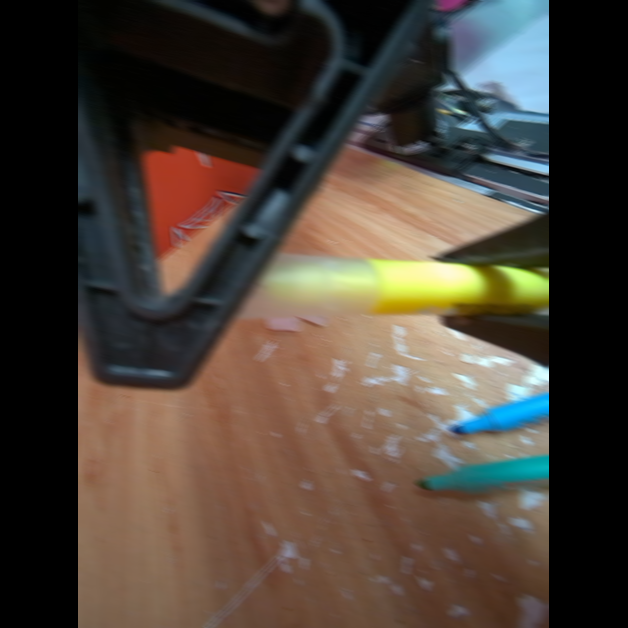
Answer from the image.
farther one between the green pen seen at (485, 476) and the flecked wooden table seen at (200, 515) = flecked wooden table
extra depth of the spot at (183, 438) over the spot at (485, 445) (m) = 0.110
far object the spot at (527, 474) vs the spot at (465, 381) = spot at (465, 381)
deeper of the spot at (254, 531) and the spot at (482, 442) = spot at (254, 531)
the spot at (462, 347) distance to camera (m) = 0.228
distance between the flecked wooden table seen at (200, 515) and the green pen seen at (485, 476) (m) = 0.229
